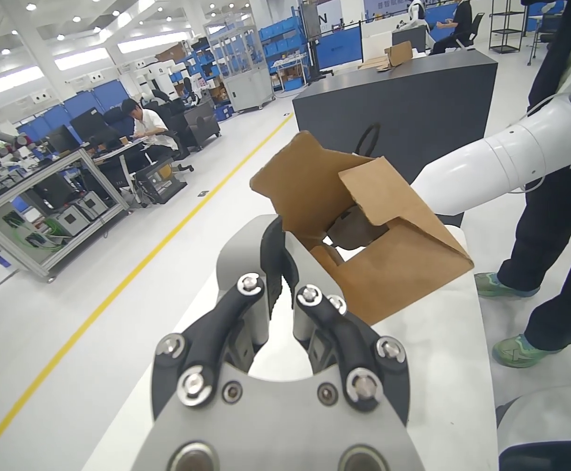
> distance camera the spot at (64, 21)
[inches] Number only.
170.8
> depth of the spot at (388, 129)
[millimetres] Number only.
906
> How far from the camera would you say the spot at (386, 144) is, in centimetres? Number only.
94.7
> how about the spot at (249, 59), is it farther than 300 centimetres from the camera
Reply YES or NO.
YES
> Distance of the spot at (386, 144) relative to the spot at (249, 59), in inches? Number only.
236.2
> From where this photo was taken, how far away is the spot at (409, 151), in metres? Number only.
0.932
